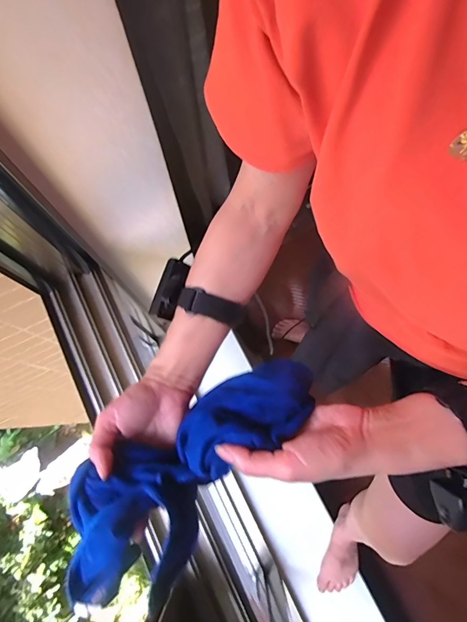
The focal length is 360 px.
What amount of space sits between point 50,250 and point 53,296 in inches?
2.94

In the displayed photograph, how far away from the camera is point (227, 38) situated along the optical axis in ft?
0.802

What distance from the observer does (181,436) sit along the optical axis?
1.070 ft

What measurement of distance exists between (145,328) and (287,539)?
0.714m

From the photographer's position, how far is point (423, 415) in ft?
0.909

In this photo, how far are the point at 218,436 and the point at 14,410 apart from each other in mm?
1332

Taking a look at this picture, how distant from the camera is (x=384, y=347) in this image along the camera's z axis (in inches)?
18.28

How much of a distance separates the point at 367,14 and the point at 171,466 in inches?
12.86

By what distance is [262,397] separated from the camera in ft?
1.013

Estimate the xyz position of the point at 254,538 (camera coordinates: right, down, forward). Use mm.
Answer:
(58, 622, 990)

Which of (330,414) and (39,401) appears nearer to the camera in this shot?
(330,414)

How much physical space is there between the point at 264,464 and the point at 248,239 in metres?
0.210

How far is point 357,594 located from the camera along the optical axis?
0.923 meters

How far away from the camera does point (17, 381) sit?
103.4cm

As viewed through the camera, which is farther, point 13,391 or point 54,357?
point 13,391

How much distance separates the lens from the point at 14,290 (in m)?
0.621

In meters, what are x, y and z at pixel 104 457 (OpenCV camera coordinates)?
(-0.114, 0.129, 0.319)

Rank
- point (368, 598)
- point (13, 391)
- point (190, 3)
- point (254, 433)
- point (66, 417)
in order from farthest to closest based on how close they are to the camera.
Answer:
point (66, 417) > point (13, 391) > point (368, 598) > point (190, 3) > point (254, 433)

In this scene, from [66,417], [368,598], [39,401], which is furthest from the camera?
[66,417]

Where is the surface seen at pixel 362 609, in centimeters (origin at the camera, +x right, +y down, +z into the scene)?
(32.9, 76.0, 92.0)

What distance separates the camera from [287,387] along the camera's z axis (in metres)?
0.309

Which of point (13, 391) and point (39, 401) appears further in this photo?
point (39, 401)

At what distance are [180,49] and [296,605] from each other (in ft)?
4.364
